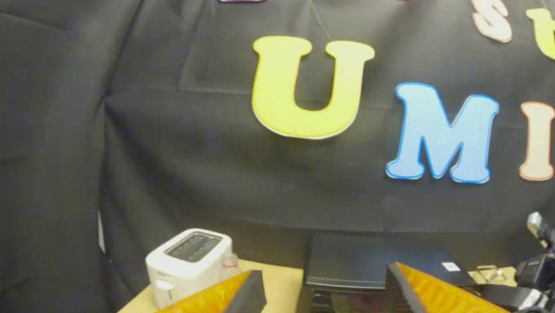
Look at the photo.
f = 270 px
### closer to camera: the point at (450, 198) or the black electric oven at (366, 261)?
the black electric oven at (366, 261)

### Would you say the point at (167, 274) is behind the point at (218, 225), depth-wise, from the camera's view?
no

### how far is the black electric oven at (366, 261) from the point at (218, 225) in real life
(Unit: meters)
0.480m

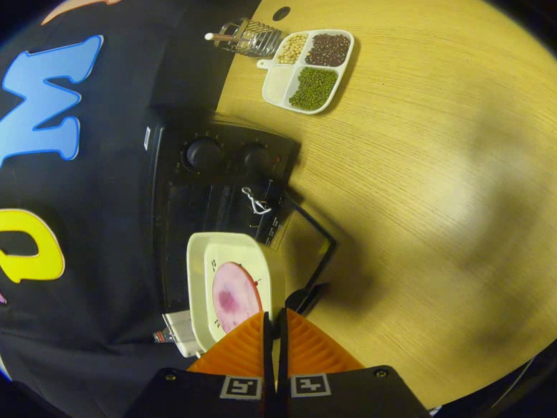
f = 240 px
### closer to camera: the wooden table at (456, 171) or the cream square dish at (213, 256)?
the wooden table

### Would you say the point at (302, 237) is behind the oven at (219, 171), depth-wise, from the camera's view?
yes

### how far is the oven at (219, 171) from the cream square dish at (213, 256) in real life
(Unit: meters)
0.111m

